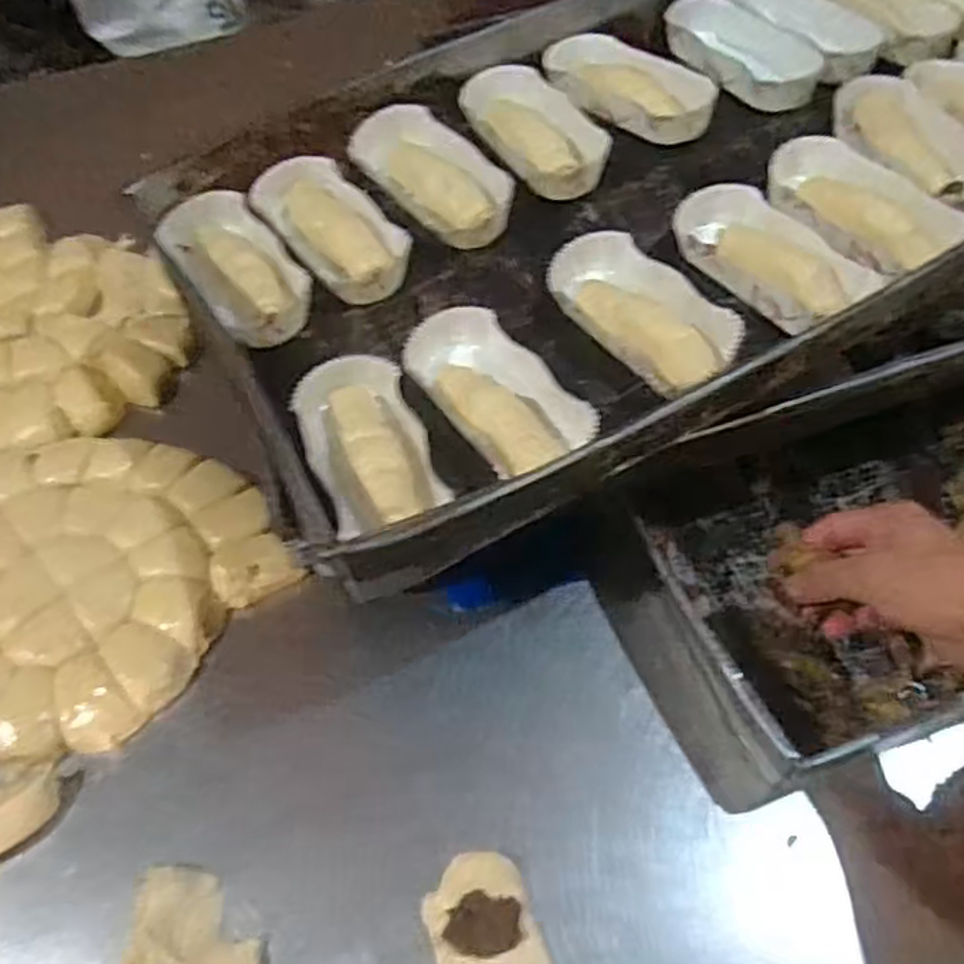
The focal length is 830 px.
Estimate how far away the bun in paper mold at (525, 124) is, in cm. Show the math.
Edges: (475, 74), (596, 187)
Real span ≈ 12.6 cm
Span in the image = √((596 − 475)² + (187 − 74)²) = 166 px
Distance = focal length × real span ÷ span in the image = 830 × 12.6 ÷ 166 = 63.0 cm
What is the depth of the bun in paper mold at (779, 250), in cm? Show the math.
Edges: (682, 200), (841, 312)
Real span ≈ 12.6 cm
Span in the image = √((841 − 682)² + (312 − 200)²) = 194 px
Distance = focal length × real span ÷ span in the image = 830 × 12.6 ÷ 194 = 53.9 cm
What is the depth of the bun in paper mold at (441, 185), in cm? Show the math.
Edges: (366, 118), (503, 232)
Real span ≈ 13.3 cm
Span in the image = √((503 − 366)² + (232 − 118)²) = 178 px
Distance = focal length × real span ÷ span in the image = 830 × 13.3 ÷ 178 = 62.0 cm
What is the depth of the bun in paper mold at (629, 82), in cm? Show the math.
Edges: (542, 54), (709, 127)
Real span ≈ 14.0 cm
Span in the image = √((709 − 542)² + (127 − 54)²) = 182 px
Distance = focal length × real span ÷ span in the image = 830 × 14.0 ÷ 182 = 63.8 cm
